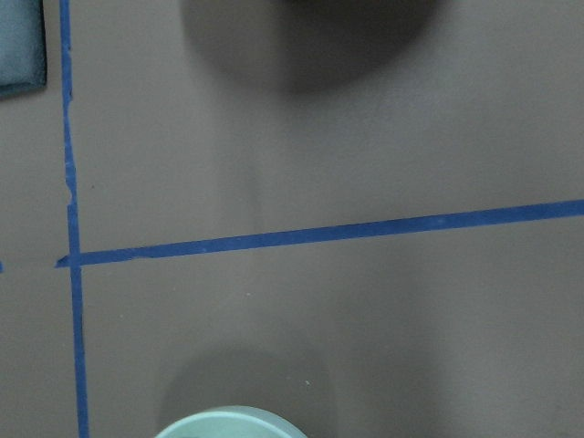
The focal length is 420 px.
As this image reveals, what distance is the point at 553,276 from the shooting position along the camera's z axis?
26.8 centimetres

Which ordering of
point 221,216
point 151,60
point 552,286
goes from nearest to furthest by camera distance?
point 552,286 < point 221,216 < point 151,60

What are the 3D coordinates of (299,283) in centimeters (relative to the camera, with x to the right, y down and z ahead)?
(0.5, 4.7, 30.2)

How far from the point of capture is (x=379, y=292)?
0.290 meters

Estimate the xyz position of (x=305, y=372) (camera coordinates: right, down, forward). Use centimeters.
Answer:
(0.9, 10.9, 29.7)

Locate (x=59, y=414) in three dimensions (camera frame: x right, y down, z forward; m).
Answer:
(-0.188, 0.159, 0.338)

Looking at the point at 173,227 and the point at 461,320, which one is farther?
the point at 173,227

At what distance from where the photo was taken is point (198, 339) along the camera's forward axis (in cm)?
31.6

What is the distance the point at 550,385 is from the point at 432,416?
76 mm

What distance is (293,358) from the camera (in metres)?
0.300

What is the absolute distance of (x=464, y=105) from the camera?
28.5 centimetres

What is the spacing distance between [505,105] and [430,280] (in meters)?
0.127

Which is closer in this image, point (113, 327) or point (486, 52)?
point (486, 52)

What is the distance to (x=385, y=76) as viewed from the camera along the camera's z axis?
0.977 ft

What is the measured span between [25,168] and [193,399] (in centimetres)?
23.9

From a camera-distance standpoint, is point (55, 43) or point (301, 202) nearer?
point (301, 202)

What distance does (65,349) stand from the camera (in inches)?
13.39

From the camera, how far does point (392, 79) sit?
29.7cm

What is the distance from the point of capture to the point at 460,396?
0.903 ft

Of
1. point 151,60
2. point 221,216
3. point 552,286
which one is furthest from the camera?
point 151,60

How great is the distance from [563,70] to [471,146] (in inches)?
2.95

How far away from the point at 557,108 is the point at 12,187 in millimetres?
424

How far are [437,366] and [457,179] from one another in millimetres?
125
